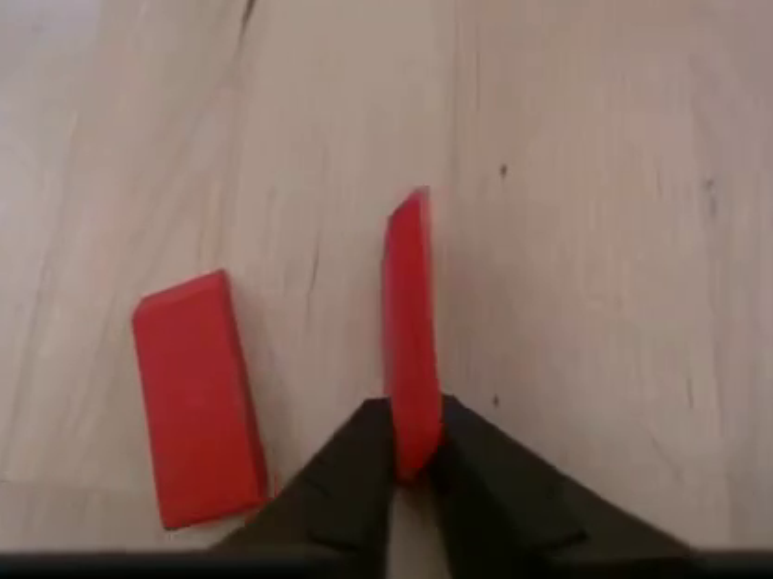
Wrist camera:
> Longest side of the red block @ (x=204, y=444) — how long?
0.042 m
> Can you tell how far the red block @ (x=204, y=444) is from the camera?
0.101 m
